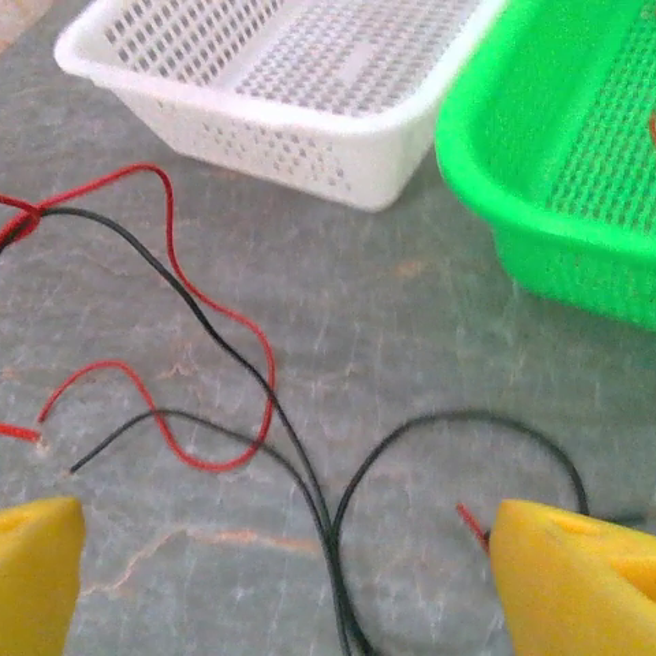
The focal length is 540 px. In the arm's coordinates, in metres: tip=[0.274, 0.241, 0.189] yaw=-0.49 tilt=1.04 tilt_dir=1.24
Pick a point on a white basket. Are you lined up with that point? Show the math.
White basket: at (312, 96)
Where the gripper would land if lowered straight down: (391, 605)
Gap right in the picture ≈ -0.025 m
Gap up in the picture ≈ 0.353 m
Picture right, in the arm's axes = (cos(yaw), sin(yaw)) = (cos(-0.49), sin(-0.49)) = (0.882, -0.471)
Picture up, in the arm's axes = (-sin(yaw), cos(yaw)) = (0.471, 0.882)
Move = gap right × picture right + gap up × picture up = -0.025 × (0.882, -0.471) + 0.353 × (0.471, 0.882) = (0.144, 0.323) m
New position = tip + move = (0.274, 0.241) + (0.144, 0.323) = (0.418, 0.564) m
Distance to move = √(0.144² + 0.323²) = 0.354 m
Lined up (within 0.02 m)? 0.354 ≥ 0.02, so no
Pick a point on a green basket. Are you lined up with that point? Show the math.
Green basket: at (548, 151)
Where the gripper would land if lowered straight down: (391, 605)
Gap right in the picture ≈ 0.122 m
Gap up in the picture ≈ 0.244 m
Picture right, in the arm's axes = (cos(yaw), sin(yaw)) = (cos(-0.49), sin(-0.49)) = (0.882, -0.471)
Picture up, in the arm's axes = (-sin(yaw), cos(yaw)) = (0.471, 0.882)
Move = gap right × picture right + gap up × picture up = 0.122 × (0.882, -0.471) + 0.244 × (0.471, 0.882) = (0.223, 0.158) m
New position = tip + move = (0.274, 0.241) + (0.223, 0.158) = (0.497, 0.399) m
Distance to move = √(0.223² + 0.158²) = 0.273 m
Lined up (within 0.02 m)? 0.273 ≥ 0.02, so no
